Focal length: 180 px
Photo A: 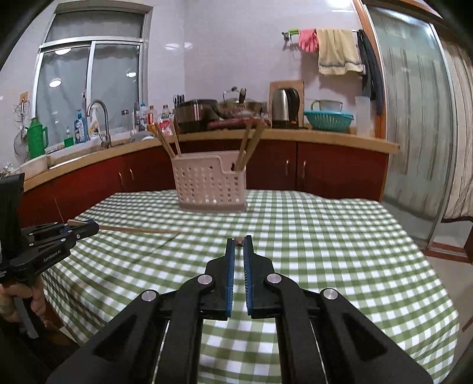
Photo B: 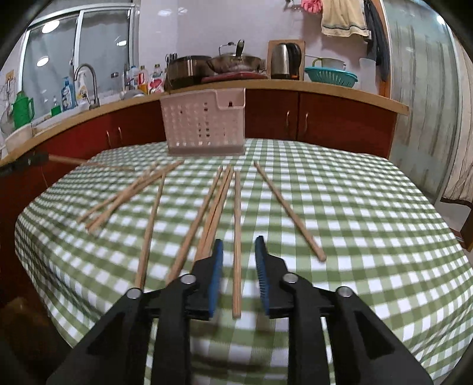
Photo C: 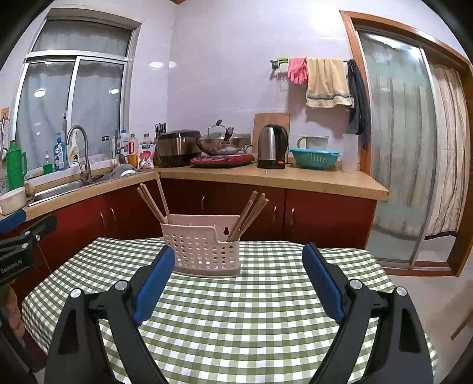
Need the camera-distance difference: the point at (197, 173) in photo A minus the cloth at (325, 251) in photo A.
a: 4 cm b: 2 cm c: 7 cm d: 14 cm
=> d
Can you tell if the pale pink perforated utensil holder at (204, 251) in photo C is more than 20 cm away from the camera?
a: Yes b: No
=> a
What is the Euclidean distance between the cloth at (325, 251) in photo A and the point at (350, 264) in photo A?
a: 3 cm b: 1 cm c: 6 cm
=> c
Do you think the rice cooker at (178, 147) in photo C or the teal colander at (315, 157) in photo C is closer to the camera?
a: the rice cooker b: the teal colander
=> b
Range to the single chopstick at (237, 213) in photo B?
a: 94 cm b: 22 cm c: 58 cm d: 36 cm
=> b
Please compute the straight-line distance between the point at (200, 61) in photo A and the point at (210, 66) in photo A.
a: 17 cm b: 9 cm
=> a
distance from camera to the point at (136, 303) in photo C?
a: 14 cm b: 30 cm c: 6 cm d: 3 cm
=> c
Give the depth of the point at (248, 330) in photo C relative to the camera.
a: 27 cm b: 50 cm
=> a
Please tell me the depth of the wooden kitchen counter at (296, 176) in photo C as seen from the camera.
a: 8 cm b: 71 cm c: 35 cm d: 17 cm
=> b
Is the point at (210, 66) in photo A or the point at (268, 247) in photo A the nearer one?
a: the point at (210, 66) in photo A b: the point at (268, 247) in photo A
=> b
